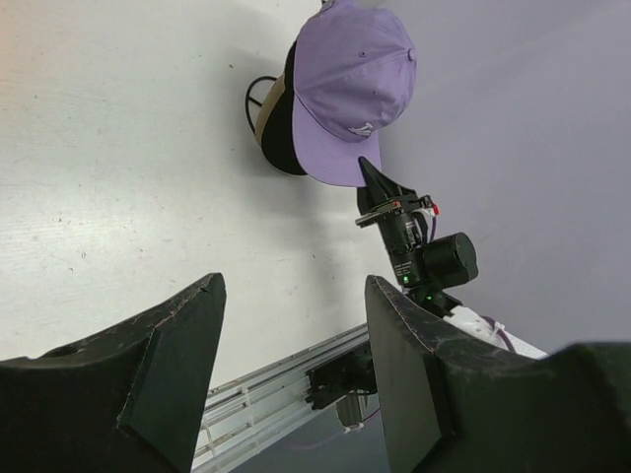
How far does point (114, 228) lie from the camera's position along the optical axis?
466mm

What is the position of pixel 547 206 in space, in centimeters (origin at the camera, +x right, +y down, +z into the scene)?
(45.4, -6.4, 72.7)

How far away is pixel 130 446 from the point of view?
0.074 m

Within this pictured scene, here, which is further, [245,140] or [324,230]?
[324,230]

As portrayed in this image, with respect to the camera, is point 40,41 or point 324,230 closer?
point 40,41

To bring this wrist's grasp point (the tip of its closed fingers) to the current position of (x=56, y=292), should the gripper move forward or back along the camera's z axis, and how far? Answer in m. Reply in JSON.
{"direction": "forward", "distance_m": 0.264}

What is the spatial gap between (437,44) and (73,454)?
0.961 meters

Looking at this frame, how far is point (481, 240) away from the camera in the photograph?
0.815 meters

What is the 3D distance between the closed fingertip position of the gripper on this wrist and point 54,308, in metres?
0.377

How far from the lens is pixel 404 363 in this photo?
0.087 m

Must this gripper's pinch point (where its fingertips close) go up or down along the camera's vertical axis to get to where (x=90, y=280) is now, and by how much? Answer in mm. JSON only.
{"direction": "down", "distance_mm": 29}

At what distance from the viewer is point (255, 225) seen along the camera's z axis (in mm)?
621

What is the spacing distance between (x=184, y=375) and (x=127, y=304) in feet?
1.340

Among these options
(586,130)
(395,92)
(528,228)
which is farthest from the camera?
(528,228)

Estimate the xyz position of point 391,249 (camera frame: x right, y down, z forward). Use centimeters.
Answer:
(12.8, 1.5, 59.4)

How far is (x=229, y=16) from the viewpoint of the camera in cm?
63.7

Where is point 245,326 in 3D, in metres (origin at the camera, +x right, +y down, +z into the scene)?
(-0.095, 0.129, 0.580)

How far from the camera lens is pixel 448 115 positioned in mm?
839

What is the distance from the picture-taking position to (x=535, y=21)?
2.339ft

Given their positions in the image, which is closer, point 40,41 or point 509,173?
point 40,41

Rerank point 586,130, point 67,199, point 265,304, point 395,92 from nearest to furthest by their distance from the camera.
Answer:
point 67,199
point 395,92
point 265,304
point 586,130

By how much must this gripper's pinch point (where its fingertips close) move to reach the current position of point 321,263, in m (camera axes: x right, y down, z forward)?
(0.031, 0.026, 0.569)

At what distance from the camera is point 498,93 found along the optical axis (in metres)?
0.767

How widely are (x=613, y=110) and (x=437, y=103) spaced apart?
32.0 cm

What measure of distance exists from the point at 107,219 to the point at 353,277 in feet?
1.542

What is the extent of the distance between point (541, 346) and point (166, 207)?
737mm

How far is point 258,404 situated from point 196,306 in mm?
522
